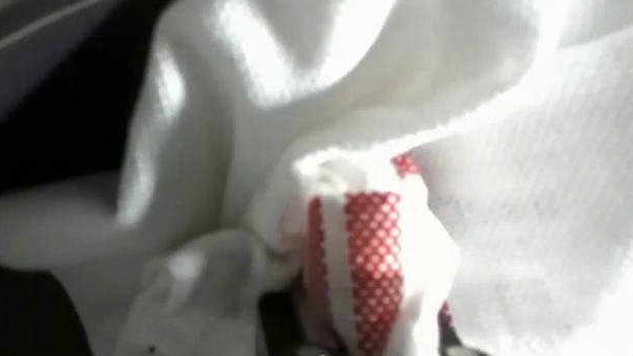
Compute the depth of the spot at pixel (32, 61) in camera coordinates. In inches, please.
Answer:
Approx. 5.5 inches.
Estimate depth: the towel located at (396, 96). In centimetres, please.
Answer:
Approx. 16.0 centimetres.
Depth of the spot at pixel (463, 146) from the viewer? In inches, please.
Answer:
Approx. 6.5 inches.
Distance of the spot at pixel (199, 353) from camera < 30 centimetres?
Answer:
Yes.
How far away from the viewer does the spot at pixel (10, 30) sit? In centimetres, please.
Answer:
Approx. 13.3 centimetres.
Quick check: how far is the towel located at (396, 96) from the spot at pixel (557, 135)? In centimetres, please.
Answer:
Approx. 3.5 centimetres.
